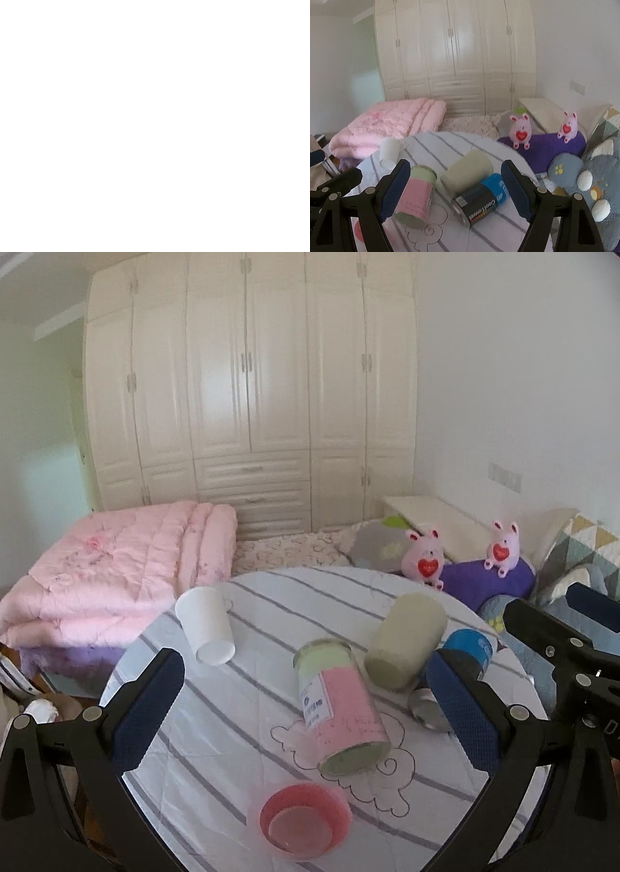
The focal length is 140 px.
What depth would a depth sensor at the camera report for the pale green cup at pixel [467, 174]? Answer: 282 millimetres
How much distance separates the camera from the pink-and-green can at pixel [417, 199]? Answer: 224 millimetres
Out of the spot at [542, 36] and the blue-and-black can at pixel [480, 199], which is closer in? Answer: The blue-and-black can at pixel [480, 199]
Give the depth of the spot at [360, 21] relative to the camera. Answer: 1724 millimetres
Give me the depth of the spot at [415, 229]. Answer: 214 millimetres
Is the spot at [462, 205] further away from the camera than the spot at [478, 3]? (yes/no) Answer: No
What is the distance between the camera and the spot at [406, 10]? Answer: 1445 millimetres
Next, the distance between the pink-and-green can at pixel [417, 199] and the pale green cup at pixel [467, 174]. Answer: 112 millimetres
